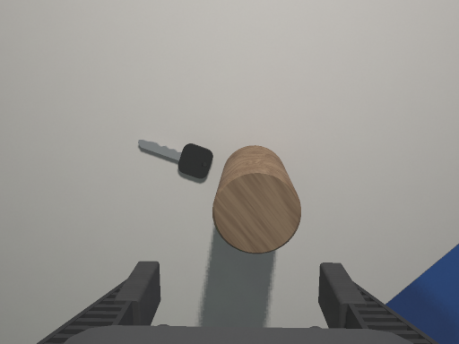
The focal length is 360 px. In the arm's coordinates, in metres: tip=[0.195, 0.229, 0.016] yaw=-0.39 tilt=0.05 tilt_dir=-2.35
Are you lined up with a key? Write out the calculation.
Key: at (186, 158)
Spot straight below the gripper: (241, 226)
Gap right in the picture: about -0.044 m
Gap up in the picture: about 0.022 m
Picture right, in the arm's axes = (cos(yaw), sin(yaw)) = (cos(-0.39), sin(-0.39)) = (0.925, -0.380)
Picture up, in the arm's axes = (-sin(yaw), cos(yaw)) = (0.380, 0.925)
Move = gap right * picture right + gap up * picture up = -0.044 * (0.925, -0.380) + 0.022 * (0.380, 0.925) = (-0.032, 0.037) m
Target = tip + move = (0.195, 0.229) + (-0.032, 0.037) = (0.163, 0.266) m
Distance to move = sqrt((-0.032)^2 + 0.037^2) = 0.049 m
Lined up (within 0.02 m)? 0.049 >= 0.02, so no
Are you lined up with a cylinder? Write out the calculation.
Cylinder: at (255, 202)
Spot straight below the gripper: (241, 226)
Gap right in the picture: about 0.007 m
Gap up in the picture: about 0.014 m
Picture right, in the arm's axes = (cos(yaw), sin(yaw)) = (cos(-0.39), sin(-0.39)) = (0.925, -0.380)
Picture up, in the arm's axes = (-sin(yaw), cos(yaw)) = (0.380, 0.925)
Move = gap right * picture right + gap up * picture up = 0.007 * (0.925, -0.380) + 0.014 * (0.380, 0.925) = (0.012, 0.010) m
Target = tip + move = (0.195, 0.229) + (0.012, 0.010) = (0.207, 0.239) m
Distance to move = sqrt(0.012^2 + 0.010^2) = 0.016 m
Lined up (within 0.02 m)? 0.016 < 0.02, so yes
